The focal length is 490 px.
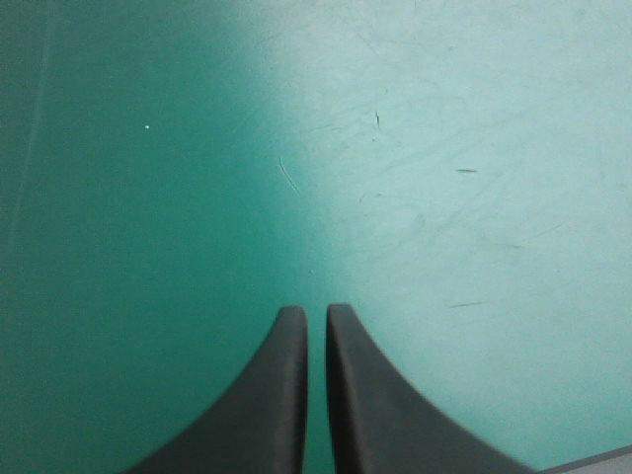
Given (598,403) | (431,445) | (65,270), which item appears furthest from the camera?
(65,270)

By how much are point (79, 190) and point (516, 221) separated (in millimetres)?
217

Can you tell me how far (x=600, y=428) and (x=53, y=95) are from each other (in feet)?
1.017

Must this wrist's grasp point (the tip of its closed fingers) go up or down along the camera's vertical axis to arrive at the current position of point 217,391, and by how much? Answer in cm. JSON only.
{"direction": "down", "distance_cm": 4.8}

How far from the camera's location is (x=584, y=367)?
0.673 ft

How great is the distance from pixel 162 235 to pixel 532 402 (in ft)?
0.599

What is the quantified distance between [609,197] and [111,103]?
25.4 centimetres

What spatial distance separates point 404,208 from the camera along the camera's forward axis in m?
0.233

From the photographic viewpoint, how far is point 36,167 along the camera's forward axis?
10.29 inches

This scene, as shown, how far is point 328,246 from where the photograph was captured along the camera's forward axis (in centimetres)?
23.2

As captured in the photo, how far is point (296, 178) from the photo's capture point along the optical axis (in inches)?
9.60

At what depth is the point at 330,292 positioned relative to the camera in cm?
22.6

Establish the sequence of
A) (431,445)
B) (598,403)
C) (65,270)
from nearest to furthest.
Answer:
(431,445)
(598,403)
(65,270)

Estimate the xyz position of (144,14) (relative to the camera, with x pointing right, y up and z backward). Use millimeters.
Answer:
(-96, 114, -283)

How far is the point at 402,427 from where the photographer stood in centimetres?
6.9

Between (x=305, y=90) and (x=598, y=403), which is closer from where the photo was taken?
(x=598, y=403)

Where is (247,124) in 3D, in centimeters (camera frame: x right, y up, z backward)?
(-3.4, 4.6, -25.5)

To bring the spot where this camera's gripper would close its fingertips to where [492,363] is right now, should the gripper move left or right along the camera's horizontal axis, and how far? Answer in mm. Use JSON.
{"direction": "right", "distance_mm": 75}

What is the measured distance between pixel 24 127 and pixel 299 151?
153 millimetres

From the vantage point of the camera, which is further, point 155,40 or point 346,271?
point 155,40

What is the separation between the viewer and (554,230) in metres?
0.223

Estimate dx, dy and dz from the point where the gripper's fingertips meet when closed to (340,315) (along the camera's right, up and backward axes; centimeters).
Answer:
(0.5, 0.8, 1.1)

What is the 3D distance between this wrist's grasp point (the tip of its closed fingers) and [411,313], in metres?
0.109

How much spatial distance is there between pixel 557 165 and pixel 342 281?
11.5 centimetres

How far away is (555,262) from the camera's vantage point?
8.61 inches

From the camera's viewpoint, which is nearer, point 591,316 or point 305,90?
point 591,316

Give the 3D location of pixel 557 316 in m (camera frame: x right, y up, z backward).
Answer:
(0.106, -0.045, -0.212)
